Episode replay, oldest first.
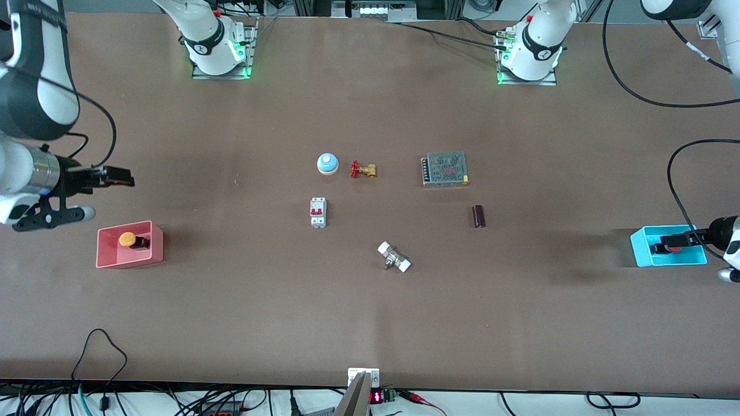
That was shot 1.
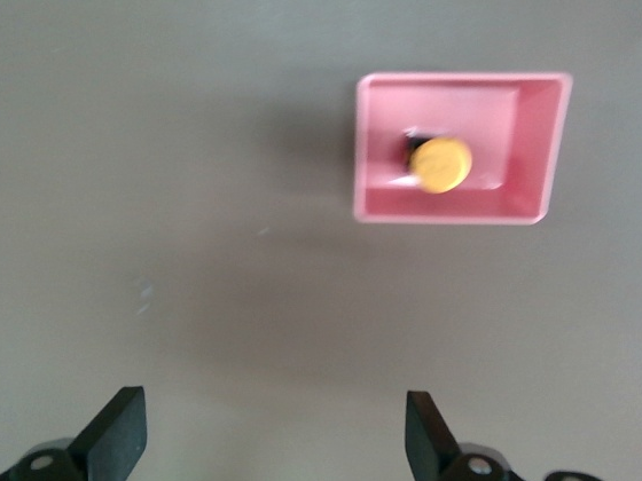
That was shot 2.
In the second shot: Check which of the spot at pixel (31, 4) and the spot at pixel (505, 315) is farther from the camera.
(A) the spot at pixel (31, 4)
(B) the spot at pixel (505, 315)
B
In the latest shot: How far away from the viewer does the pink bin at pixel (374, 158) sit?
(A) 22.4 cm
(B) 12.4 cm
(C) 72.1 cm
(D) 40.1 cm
D
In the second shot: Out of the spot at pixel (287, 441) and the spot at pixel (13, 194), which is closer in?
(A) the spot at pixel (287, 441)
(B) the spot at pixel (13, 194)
B
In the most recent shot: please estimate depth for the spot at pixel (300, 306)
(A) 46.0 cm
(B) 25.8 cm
A
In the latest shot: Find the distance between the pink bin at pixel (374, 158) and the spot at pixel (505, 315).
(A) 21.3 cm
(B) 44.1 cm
A
